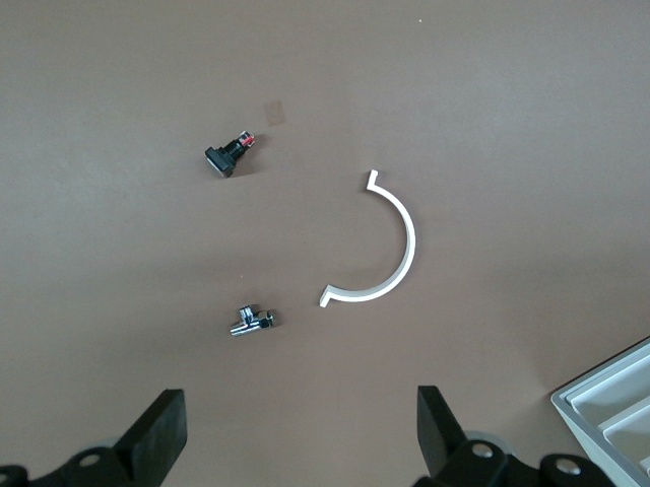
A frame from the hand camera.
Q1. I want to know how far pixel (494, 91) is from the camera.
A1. 49.8 cm

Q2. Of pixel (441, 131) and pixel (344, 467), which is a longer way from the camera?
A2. pixel (344, 467)

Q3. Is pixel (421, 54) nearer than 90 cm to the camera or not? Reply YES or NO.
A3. YES

